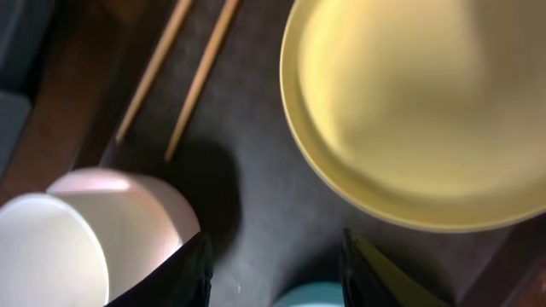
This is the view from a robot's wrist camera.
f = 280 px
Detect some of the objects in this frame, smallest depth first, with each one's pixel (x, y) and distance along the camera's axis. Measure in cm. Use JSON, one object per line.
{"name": "white cup", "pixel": [96, 234], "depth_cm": 12.5}
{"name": "yellow plate", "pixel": [430, 115], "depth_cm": 16.9}
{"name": "wooden chopstick", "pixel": [212, 49], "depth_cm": 19.7}
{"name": "wooden chopstick", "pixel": [162, 55], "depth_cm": 20.5}

